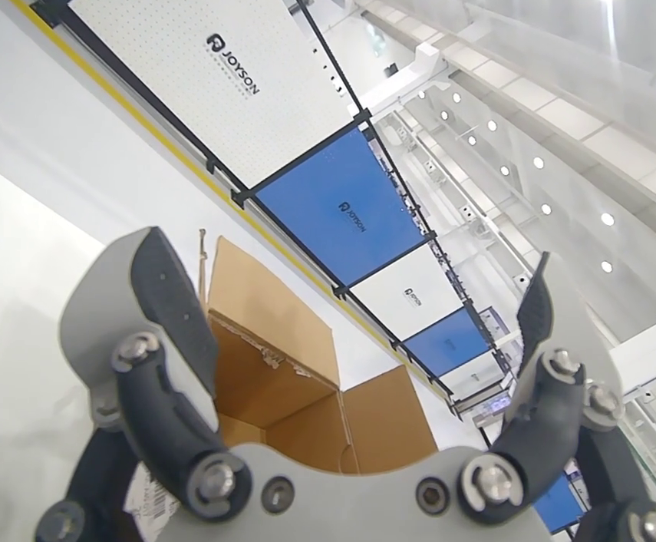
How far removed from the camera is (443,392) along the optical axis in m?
6.08

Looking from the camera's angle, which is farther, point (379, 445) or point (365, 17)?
point (365, 17)

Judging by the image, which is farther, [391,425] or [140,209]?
[140,209]

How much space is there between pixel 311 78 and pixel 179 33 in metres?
0.80

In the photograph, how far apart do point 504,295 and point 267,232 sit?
807.9 cm

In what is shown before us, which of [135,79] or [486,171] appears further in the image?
[486,171]

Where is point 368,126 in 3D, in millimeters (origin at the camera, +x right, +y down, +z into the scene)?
(298, -1062, 2600)

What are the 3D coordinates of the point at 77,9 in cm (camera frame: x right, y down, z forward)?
(-131.5, -134.8, 179.8)

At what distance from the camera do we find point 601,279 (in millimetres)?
8676

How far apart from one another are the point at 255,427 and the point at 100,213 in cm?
121.4

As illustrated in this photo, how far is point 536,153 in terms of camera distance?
8.86 metres

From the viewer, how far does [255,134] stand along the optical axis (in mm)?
2456

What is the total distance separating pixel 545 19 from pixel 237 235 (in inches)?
361.96

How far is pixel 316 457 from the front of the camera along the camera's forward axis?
613 millimetres

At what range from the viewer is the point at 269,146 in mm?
2540

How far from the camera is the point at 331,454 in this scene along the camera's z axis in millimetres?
601

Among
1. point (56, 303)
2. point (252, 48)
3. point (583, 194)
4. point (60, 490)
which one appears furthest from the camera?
point (583, 194)

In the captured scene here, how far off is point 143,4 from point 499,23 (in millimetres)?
9739

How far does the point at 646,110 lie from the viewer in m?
6.74

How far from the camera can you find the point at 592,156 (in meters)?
7.97

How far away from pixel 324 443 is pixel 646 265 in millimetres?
10157

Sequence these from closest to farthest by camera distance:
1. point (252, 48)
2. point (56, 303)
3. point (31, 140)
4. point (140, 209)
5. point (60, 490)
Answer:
point (60, 490) < point (56, 303) < point (31, 140) < point (140, 209) < point (252, 48)

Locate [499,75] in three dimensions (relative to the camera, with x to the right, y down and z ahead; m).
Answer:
(4.557, -5.215, 9.007)
